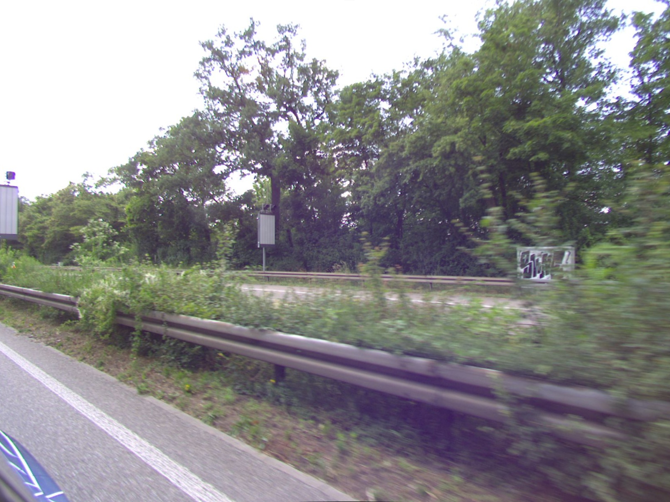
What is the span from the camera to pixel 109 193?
5811cm

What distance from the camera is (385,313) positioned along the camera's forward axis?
39.8ft

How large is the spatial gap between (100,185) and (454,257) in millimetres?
56201

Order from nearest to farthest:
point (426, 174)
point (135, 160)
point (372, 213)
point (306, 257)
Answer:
1. point (426, 174)
2. point (372, 213)
3. point (306, 257)
4. point (135, 160)

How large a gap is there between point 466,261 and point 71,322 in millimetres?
16441

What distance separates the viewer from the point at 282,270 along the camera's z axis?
2994 cm

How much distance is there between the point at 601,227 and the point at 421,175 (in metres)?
7.77

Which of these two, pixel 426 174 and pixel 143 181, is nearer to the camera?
pixel 426 174

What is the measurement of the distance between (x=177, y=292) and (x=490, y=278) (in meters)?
13.7

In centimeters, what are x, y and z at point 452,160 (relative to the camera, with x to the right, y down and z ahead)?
(480, -357, 1686)

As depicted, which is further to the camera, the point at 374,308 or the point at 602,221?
the point at 602,221

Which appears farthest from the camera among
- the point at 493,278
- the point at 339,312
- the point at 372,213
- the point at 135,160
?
the point at 135,160

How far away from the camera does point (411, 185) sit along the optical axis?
2024 centimetres

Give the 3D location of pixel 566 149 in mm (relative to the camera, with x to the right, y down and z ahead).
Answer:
(9052, -3853, 15940)

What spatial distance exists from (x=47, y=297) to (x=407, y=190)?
16512mm

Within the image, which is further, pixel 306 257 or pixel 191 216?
pixel 191 216

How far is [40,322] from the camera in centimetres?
934

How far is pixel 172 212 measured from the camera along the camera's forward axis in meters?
40.7

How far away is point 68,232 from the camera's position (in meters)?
59.5

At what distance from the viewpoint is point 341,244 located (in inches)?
1061

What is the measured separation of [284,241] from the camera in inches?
1272

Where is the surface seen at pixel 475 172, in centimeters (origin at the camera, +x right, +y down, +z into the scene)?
(612, -331, 1782)

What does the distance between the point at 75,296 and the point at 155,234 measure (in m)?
43.2
